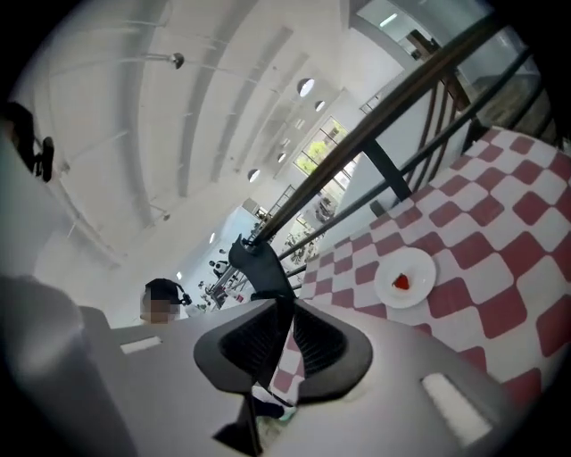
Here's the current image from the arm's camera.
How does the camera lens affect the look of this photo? Wide-angle distortion with dark corners
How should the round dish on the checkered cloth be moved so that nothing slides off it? Keep it level and move slowly
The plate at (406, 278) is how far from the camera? 244 mm
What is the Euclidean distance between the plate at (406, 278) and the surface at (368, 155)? 412 mm
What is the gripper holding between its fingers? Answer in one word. Nothing
